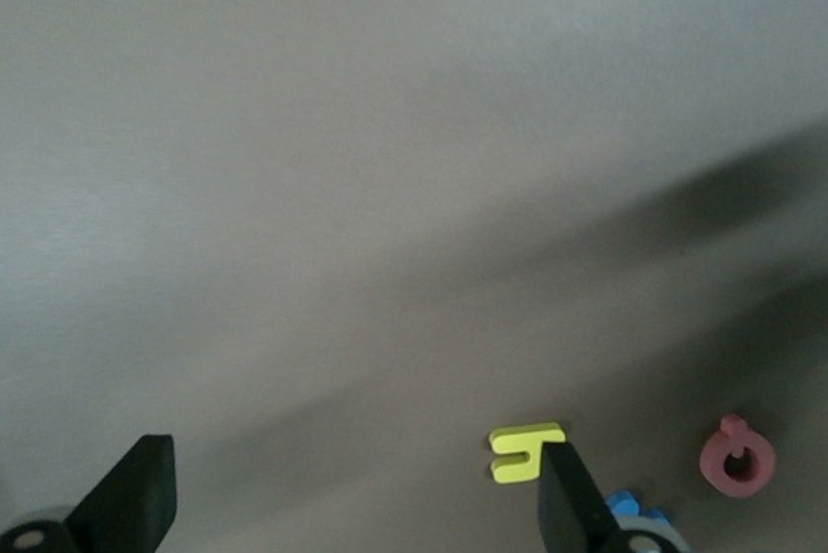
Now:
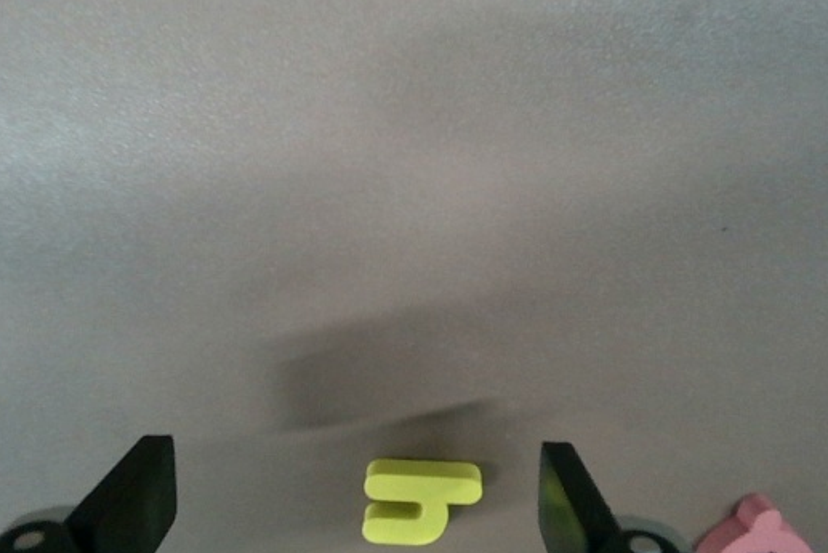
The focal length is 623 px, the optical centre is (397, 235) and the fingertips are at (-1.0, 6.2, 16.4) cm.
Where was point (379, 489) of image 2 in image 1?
[502, 446]
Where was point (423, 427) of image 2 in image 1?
[514, 404]
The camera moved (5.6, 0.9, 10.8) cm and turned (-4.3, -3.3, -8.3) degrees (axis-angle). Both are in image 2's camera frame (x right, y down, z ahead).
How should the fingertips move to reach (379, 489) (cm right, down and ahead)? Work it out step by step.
In image 1: (502, 446)
Lens distortion: small
Corrected for the turn = (502, 446) rotated by (4.3, 3.3, 8.3) degrees = (508, 412)
Shift in x = 508 − 379 = 129 px
Pixels from centre = 508 − 397 = 111 px
Depth = (focal length × move right − pixels from centre × move ahead) / shift = (623 × 5.6 − 111 × 10.8) / 129 = (3488.8 − 1198.8) / 129 = 2290 / 129 = 17.8 cm
Right of the camera = (x − centre x) × depth / focal length = (379 − 397) × 17.8 / 623 = -0.5 cm
Down from the camera = (y − centre y) × depth / focal length = (489 − 235) × 17.8 / 623 = 7.3 cm
Offset = (right, down, depth) − fingertips = (-0.5, 7.3, 17.8) − (-1.0, 6.2, 16.4) = (0.5, 1.1, 1.4) cm
Between the fingers? maybe
